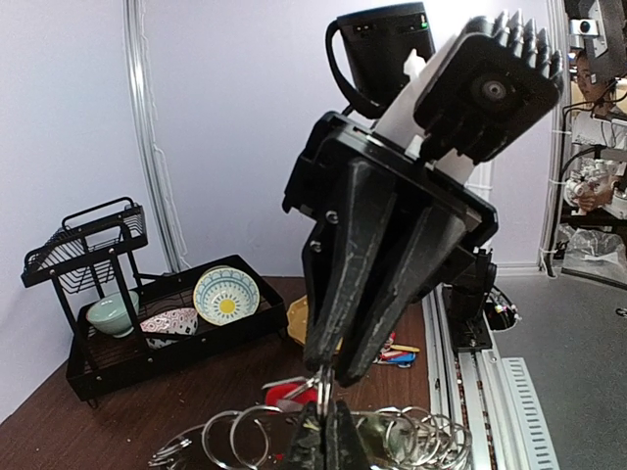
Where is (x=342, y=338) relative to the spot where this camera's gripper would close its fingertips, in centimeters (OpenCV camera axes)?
(0.6, -1.9, 2.0)

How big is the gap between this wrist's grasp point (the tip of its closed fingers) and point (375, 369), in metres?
0.42

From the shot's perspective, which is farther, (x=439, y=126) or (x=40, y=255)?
(x=40, y=255)

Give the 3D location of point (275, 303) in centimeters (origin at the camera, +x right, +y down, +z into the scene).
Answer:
(-8.9, 11.0, 60.9)

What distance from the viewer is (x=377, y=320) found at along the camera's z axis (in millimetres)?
108

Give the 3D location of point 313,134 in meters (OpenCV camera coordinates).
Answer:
(-0.005, -0.050, 0.143)

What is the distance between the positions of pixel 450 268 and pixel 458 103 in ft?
0.30

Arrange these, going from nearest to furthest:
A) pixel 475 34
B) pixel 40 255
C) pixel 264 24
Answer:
pixel 475 34
pixel 40 255
pixel 264 24

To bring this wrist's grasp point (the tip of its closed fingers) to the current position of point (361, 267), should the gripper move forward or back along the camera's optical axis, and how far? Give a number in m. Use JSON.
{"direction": "forward", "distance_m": 0.018}

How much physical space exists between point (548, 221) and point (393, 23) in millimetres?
704

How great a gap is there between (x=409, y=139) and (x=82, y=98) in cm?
79.0

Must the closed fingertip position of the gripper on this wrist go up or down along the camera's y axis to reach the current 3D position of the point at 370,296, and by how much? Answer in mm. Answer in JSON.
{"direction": "up", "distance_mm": 34}

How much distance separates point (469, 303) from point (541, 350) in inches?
6.11

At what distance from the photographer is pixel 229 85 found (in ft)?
2.31

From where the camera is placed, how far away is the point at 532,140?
60.3 centimetres

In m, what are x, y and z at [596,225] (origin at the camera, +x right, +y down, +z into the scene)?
(0.998, -0.069, 0.919)

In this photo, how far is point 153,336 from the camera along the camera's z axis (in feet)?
1.49

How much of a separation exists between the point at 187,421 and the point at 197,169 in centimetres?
62.0

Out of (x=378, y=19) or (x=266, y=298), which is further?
(x=266, y=298)

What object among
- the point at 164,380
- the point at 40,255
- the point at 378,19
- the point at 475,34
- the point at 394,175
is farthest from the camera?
the point at 164,380

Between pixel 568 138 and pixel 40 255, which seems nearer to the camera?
pixel 40 255

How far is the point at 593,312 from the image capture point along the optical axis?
0.50 m

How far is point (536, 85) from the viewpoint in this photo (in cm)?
7.4

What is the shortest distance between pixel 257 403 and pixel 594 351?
56.4 cm

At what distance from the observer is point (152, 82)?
73.4 cm

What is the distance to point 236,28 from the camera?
0.64 metres

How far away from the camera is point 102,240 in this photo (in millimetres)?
633
